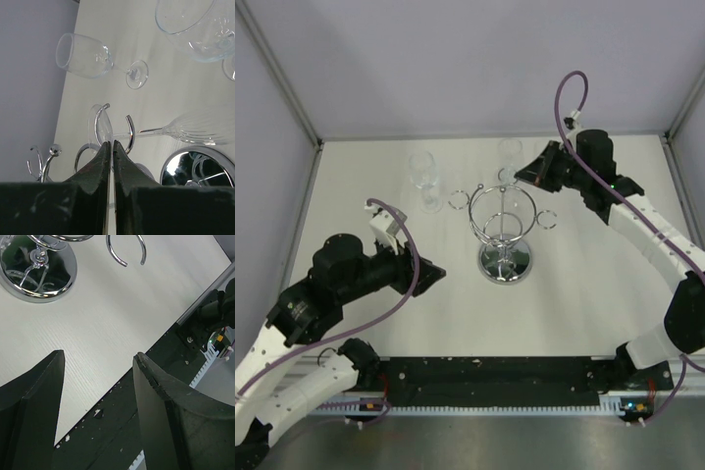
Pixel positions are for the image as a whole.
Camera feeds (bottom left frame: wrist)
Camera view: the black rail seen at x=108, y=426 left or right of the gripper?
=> The black rail seen at x=108, y=426? right.
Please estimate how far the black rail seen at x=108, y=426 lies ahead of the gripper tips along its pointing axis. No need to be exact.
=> Approx. 6 cm.
